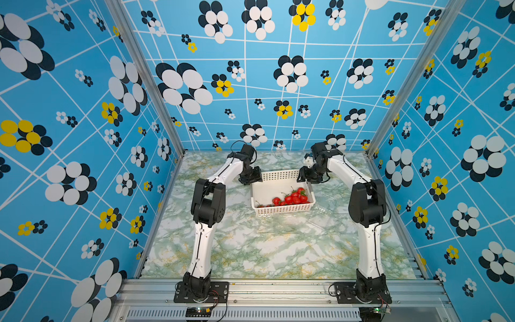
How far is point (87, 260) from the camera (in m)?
0.637
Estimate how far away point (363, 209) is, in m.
0.594
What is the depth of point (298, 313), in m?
0.718
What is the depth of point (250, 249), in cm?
85.9
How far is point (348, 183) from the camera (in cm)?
65.6
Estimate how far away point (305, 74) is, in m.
0.907
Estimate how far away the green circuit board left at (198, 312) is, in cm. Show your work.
Edges: (185, 312), (211, 312)
Real size ≈ 10.1 cm
Apparent size = 211 - 185 = 26 px
Focal length ≈ 200 px
Distance from the camera = focal length * real size / apparent size = 200 * 10.1 / 26 = 77.7 cm
